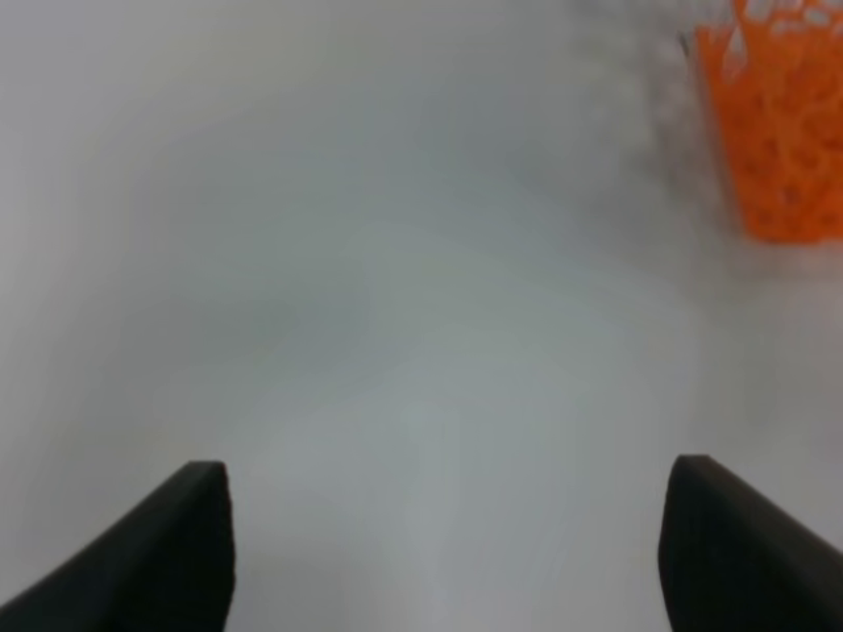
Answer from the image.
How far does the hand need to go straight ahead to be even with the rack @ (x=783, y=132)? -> about 30.5 cm
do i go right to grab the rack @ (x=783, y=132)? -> yes
